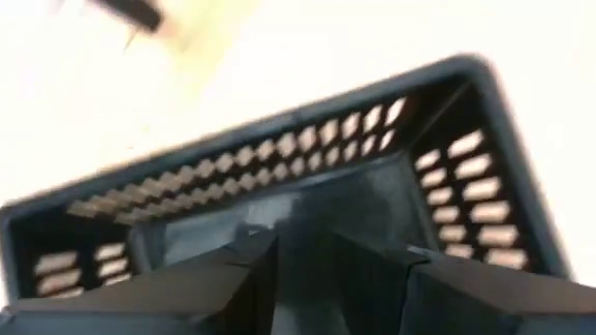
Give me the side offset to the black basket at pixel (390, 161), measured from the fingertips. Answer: Right 50 millimeters.
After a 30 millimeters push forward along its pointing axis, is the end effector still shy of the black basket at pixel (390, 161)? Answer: Yes.
